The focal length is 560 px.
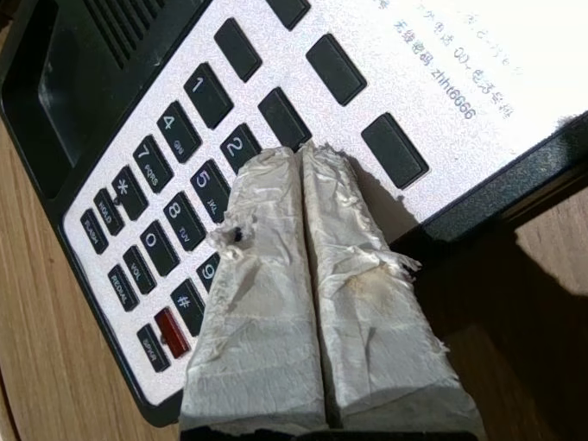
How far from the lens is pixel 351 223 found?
98mm

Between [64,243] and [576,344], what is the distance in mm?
164

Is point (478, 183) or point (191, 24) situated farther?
point (191, 24)

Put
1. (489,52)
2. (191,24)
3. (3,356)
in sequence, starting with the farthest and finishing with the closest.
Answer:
(3,356) > (191,24) > (489,52)

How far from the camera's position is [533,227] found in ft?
0.480

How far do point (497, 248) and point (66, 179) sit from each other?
152 millimetres

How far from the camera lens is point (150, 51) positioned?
5.82 inches

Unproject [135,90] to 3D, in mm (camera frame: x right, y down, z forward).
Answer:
(-46, -37, 155)

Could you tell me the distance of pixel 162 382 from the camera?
0.175 metres

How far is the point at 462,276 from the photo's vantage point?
0.518 ft

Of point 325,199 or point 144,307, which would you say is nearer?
point 325,199

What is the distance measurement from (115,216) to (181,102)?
0.155ft

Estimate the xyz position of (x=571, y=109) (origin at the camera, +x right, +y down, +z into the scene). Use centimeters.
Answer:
(4.6, -1.8, 9.5)

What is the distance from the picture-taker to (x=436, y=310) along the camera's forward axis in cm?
16.2

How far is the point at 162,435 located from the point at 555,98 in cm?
19.3

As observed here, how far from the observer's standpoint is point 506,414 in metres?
0.157

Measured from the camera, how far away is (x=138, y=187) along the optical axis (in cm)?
16.3

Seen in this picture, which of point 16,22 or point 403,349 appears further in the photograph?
point 16,22

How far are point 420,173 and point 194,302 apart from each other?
0.077 m

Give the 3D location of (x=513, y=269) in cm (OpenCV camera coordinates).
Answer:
(5.7, 1.3, 15.1)

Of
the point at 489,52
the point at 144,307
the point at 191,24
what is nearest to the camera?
the point at 489,52

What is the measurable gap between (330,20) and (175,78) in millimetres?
50

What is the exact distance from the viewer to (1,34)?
24.6 centimetres
